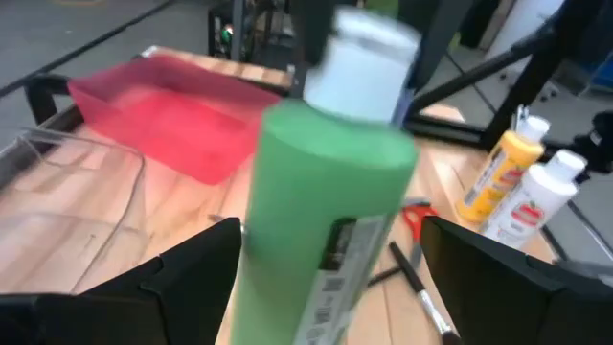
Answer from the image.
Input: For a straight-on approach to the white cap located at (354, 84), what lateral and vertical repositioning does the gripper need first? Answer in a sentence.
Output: The in-plane displacement between the gripper axis and the white cap located at (354, 84) amounts to 0.2 cm to the right and 5.0 cm up.
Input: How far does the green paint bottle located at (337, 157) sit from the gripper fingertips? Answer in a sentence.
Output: The gap between the jaw tips and the green paint bottle located at (337, 157) is about 4.2 cm.
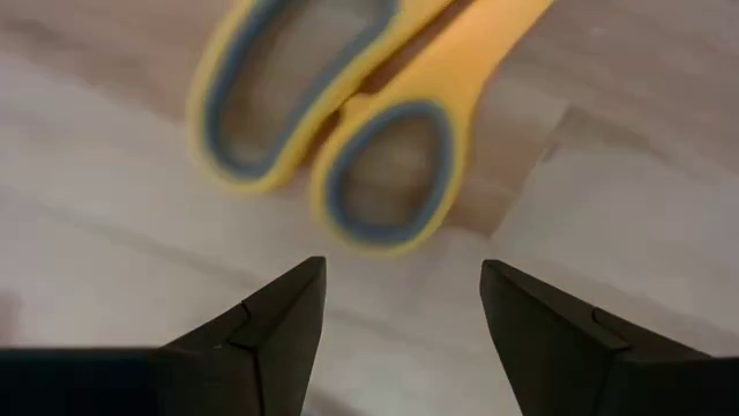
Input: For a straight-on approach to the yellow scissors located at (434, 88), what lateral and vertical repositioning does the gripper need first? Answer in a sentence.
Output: The in-plane displacement between the gripper axis and the yellow scissors located at (434, 88) amounts to 0.5 cm to the right and 5.2 cm up.
